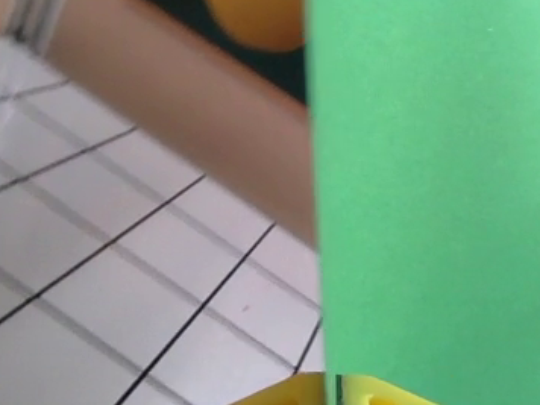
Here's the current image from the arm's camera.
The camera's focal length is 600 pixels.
(1) What's the camera depth reading for the surface at column 474, row 8? Give it in cm. Leave out the unit.
Solution: 15.0
(2) Verify: the surface at column 96, row 225 has smaller depth from the camera than the surface at column 185, row 55.
Solution: Yes
(3) Distance of the surface at column 378, row 358 from the lens? Give it in cm. Leave out the unit.
Solution: 13.3
(4) Tell me how far into the scene the surface at column 414, row 170 sits, measured from the camera. Give it in cm. Leave out the unit.
Solution: 14.0
(5) Checking: how far is the surface at column 260, row 258 from my camera right now? Give it in cm. Leave out the unit.
Solution: 64.2
(6) Camera distance of the surface at column 193, row 61? Give it in cm. Leave out the unit.
Solution: 77.3
